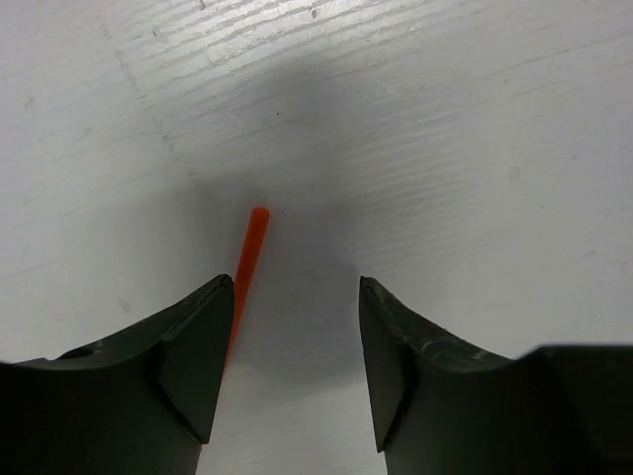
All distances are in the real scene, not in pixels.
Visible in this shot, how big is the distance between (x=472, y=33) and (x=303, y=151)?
69 millimetres

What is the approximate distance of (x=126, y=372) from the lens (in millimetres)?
63

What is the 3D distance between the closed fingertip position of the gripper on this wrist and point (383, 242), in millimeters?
40

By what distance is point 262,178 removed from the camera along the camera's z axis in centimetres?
14.5

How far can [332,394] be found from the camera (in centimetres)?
19.2

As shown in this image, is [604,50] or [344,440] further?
[344,440]

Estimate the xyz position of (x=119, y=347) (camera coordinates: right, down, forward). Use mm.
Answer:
(-39, 22, 79)

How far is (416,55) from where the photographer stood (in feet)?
0.427

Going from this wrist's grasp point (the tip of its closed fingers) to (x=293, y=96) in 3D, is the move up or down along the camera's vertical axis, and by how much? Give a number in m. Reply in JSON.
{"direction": "up", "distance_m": 0.067}

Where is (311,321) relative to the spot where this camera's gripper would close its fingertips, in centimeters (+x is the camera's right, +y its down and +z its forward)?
(0.6, 1.9, 2.3)

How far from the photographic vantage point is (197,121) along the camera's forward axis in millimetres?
136

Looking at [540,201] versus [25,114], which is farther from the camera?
[540,201]

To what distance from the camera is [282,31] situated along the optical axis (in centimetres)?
12.5

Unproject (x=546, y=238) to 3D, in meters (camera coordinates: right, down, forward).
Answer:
(0.100, -0.001, 0.161)

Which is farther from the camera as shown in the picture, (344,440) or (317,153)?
(344,440)

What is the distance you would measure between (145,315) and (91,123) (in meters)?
0.081

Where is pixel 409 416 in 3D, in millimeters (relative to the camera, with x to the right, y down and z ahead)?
(19, 32, 71)

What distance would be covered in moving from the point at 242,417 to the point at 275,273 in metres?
0.085

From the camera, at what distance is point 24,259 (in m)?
0.154

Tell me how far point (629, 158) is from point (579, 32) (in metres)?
0.054

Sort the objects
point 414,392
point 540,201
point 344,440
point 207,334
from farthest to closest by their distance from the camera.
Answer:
point 344,440, point 540,201, point 207,334, point 414,392

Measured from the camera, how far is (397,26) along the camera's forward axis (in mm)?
126

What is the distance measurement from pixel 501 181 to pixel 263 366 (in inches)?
5.14

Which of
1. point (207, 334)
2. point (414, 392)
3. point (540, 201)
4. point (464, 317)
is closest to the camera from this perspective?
point (414, 392)

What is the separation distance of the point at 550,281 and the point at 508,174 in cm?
5.7

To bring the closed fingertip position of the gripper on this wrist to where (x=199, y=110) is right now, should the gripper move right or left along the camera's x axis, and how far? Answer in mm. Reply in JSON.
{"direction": "left", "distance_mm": 33}

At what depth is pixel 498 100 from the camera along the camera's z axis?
137 mm
